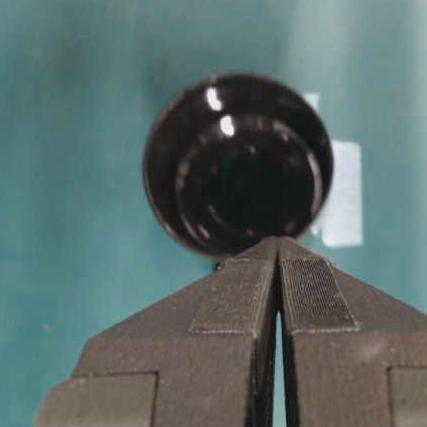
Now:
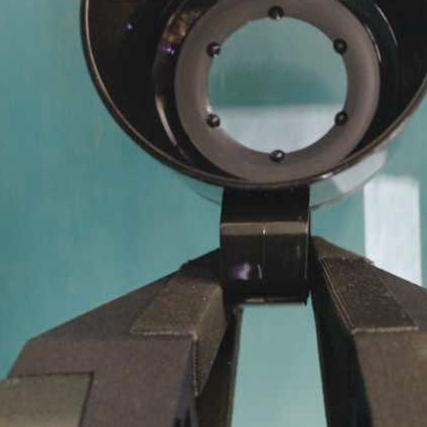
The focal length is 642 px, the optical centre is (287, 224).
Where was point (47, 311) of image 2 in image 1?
[94, 229]
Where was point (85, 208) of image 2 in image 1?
[125, 157]
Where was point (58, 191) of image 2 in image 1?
[107, 145]
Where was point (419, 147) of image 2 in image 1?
[360, 120]
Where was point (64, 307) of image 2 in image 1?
[106, 226]
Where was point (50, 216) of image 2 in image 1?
[100, 161]
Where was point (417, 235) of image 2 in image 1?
[357, 179]
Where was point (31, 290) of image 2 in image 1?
[83, 213]
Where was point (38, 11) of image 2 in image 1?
[100, 23]
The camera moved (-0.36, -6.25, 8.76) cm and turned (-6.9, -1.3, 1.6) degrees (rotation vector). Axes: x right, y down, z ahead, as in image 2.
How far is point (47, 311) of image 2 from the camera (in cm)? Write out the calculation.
In image 1: (94, 229)
Lens distortion: small
With the camera's turn undone = (94, 229) rotated by (6.9, 1.3, -1.6) degrees = (108, 157)
Shift in y = 157 - 311 = -154 px
Pixels from centre = 157 - 224 = -67 px
Depth = (focal length * move down - pixels from centre * move ahead) / shift = (642 * (-6.25) - (-67) * 8.76) / (-154) = (-4012.5 - (-586.92)) / (-154) = -3425.58 / (-154) = 22.2 cm
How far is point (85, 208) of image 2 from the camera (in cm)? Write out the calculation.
In image 1: (125, 157)
Lens distortion: small
With the camera's turn undone = (125, 157) rotated by (6.9, 1.3, -1.6) degrees = (134, 83)
Shift in y = 83 - 208 = -125 px
Pixels from centre = 83 - 224 = -141 px
Depth = (focal length * move down - pixels from centre * move ahead) / shift = (642 * (-6.25) - (-141) * 8.76) / (-125) = (-4012.5 - (-1235.16)) / (-125) = -2777.34 / (-125) = 22.2 cm
